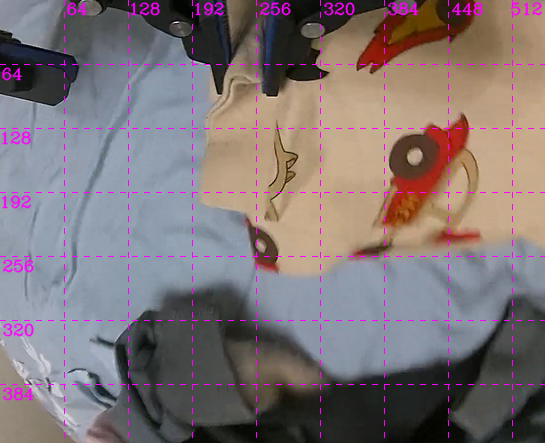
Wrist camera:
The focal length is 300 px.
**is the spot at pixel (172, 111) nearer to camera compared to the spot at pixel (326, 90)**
No

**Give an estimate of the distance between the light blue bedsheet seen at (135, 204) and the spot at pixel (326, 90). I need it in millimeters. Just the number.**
156

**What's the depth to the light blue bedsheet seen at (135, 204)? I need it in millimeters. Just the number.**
196

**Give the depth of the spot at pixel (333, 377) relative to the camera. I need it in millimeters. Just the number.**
192

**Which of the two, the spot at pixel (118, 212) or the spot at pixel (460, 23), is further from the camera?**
spot at pixel (118, 212)

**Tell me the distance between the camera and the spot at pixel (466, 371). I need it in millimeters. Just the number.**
160

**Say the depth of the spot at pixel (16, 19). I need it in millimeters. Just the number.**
174

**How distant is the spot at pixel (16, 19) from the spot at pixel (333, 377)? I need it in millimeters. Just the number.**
455

